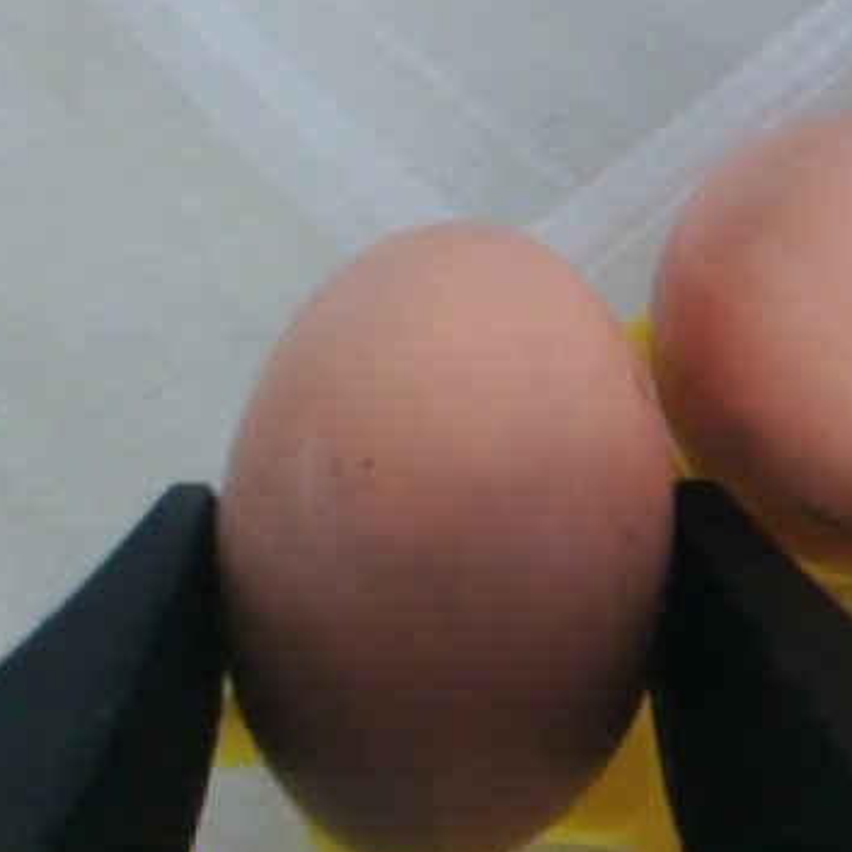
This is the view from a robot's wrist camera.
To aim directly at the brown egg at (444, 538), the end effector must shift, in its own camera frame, up.
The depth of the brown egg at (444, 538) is 8.9 cm.
